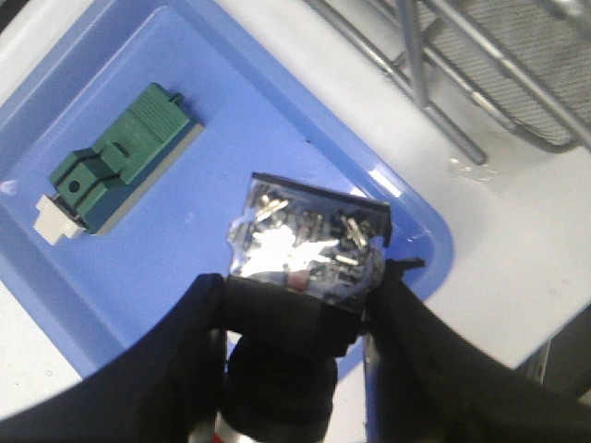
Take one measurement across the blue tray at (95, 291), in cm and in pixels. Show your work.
Actual size ≈ 26.7 cm
Opposite edges: (66, 356), (312, 96)
Apparent size = √((312 - 66)² + (356 - 96)²) = 358 px
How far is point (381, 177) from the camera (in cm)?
31.1
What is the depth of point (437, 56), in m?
0.27
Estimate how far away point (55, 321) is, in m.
0.35
